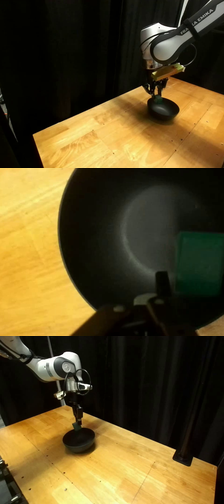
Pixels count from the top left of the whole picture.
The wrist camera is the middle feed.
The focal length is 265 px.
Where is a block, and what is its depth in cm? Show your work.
Pixel: (201, 265)
Endpoints: (196, 297), (202, 232)
Size in the image = √((202 - 196)² + (297 - 232)²) = 65 px
Actual size ≈ 4.0 cm
Depth = focal length × actual size / size in the image = 265 × 4.0 / 65 = 16.3 cm
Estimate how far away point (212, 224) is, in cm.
25.6
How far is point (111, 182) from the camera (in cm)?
25.6
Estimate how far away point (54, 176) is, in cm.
29.9
